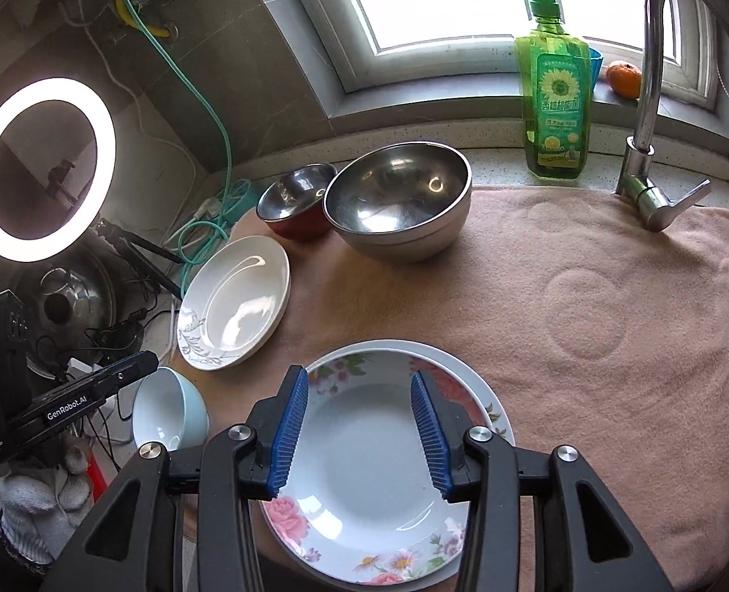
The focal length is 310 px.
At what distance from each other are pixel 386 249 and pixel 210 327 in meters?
0.252

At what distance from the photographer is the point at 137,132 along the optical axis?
16.75 inches

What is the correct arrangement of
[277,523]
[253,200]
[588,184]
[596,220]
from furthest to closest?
[253,200] > [588,184] > [596,220] > [277,523]

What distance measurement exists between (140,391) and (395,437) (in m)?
0.288

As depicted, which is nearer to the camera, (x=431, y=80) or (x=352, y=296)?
(x=352, y=296)

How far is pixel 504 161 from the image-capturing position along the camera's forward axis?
0.386m

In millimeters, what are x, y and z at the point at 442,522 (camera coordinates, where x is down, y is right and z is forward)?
(146, 51, 153)

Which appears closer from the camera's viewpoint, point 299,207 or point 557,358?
point 557,358

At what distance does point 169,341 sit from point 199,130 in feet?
1.433

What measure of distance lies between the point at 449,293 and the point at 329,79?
1.457 ft

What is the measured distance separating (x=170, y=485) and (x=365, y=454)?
0.183 m

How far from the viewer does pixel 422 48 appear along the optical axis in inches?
15.42

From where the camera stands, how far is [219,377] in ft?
1.026

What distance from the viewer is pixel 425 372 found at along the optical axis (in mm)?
114

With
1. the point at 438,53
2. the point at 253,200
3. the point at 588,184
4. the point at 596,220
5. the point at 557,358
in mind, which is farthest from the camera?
the point at 253,200

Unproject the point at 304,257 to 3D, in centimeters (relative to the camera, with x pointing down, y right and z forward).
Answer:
(-4.7, -7.2, 36.0)

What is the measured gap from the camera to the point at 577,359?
0.198 m

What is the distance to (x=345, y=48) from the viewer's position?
41.9 cm

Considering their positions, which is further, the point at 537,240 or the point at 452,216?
the point at 537,240

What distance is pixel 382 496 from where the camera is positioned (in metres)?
0.191

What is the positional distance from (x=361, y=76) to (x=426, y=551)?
0.661 m

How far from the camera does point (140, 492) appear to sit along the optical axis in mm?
46

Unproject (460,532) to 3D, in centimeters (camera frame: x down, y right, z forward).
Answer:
(14.4, 6.0, 13.8)
